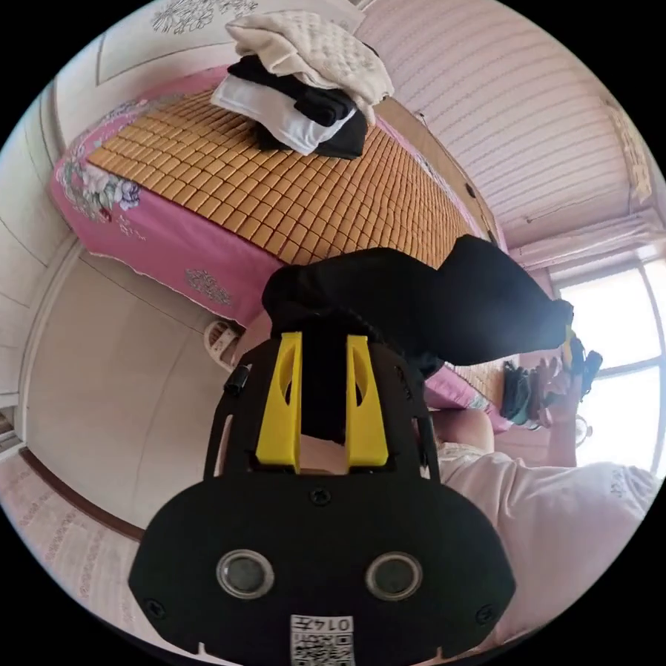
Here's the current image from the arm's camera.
I'd like the distance from the camera to the bed near (297, 199).
331 mm, roughly.
distance the point at (217, 391) and the bed near (297, 199)
Estimated: 650 mm.
Quick sanity check: the point at (217, 391) more than 1000 mm out from the camera? Answer yes or no.
No
Which one is closer up, the point at (236, 179) or the point at (456, 399)?
The point at (236, 179), it seems.
What's the z-distance of the point at (153, 225) from the camera?
It's 224 mm away.
From the camera, how far is the point at (463, 439)?
Around 527 mm.
What is the distance between the camera and the point at (167, 452)?
About 516 mm.
Give the depth of the point at (194, 363) relative to the camera.
623 mm, roughly.
